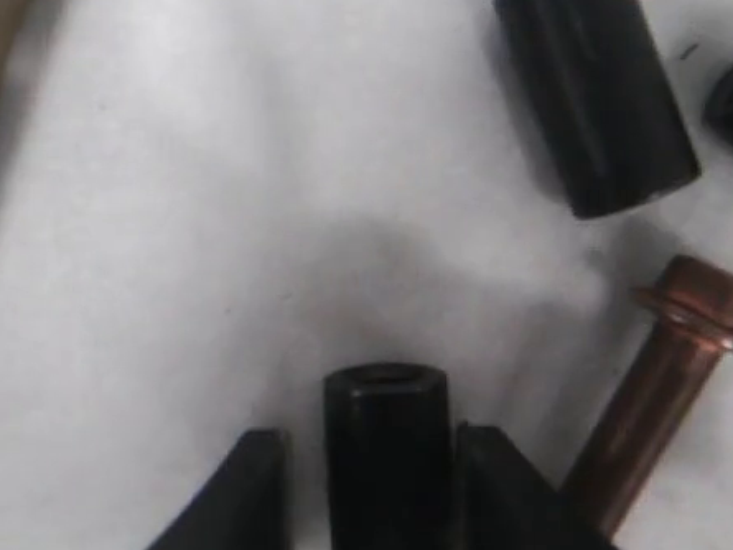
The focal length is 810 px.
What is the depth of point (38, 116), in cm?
12.0
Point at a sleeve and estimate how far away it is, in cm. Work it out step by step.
Pixel: (386, 527)
Opposite edges: (329, 503), (452, 497)
Size in the image = √((452 − 329)² + (503 − 497)²) = 123 px
Actual size ≈ 1.7 cm
Distance from the camera = focal length × actual size ÷ size in the image = 810 × 1.7 ÷ 123 = 11.2 cm
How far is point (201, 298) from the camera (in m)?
0.124
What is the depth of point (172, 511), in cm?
12.6
